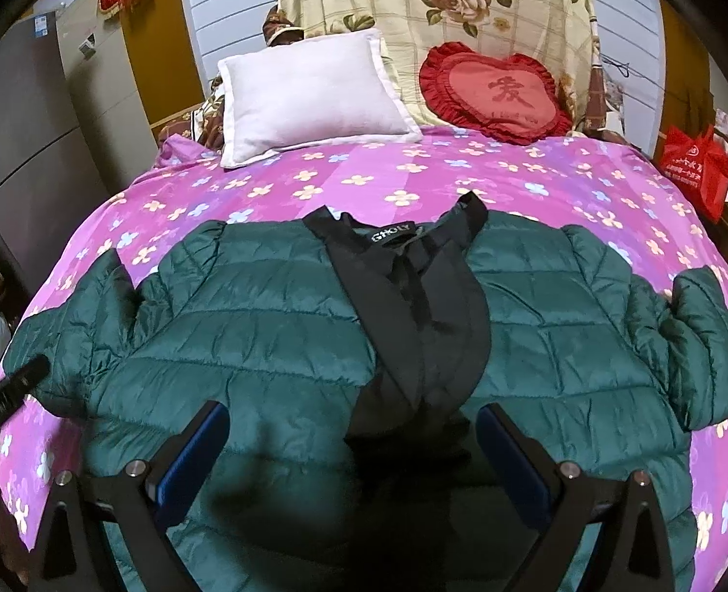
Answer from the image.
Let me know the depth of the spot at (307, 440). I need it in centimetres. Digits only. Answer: 13.5
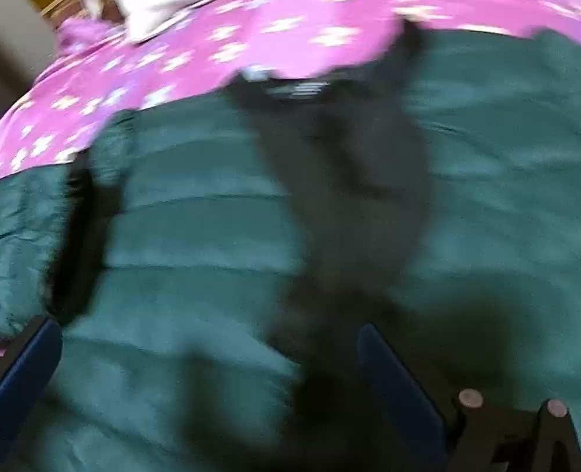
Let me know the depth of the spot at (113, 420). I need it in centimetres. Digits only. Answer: 14.5
